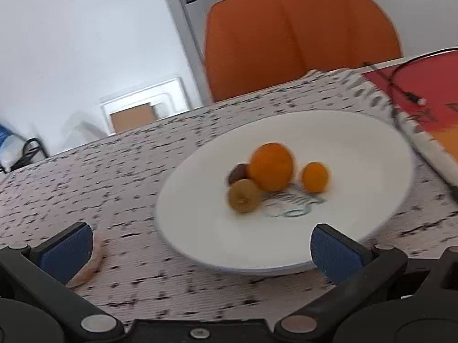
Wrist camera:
Prompt: how wide the brownish-green fruit at (244, 196) is in centimeters? No need to be exact. Answer in a sentence.
Response: The true width of the brownish-green fruit at (244, 196) is 3cm.

